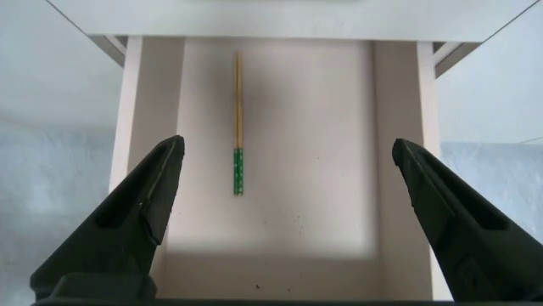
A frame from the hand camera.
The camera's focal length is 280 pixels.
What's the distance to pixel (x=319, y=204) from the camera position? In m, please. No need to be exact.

about 0.44 m

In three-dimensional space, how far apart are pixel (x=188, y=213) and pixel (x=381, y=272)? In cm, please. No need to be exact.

about 31 cm

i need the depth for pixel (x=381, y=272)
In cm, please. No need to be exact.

about 41 cm

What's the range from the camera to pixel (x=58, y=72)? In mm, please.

about 384 mm

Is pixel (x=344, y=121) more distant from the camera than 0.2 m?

yes

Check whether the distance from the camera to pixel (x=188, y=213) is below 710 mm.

yes

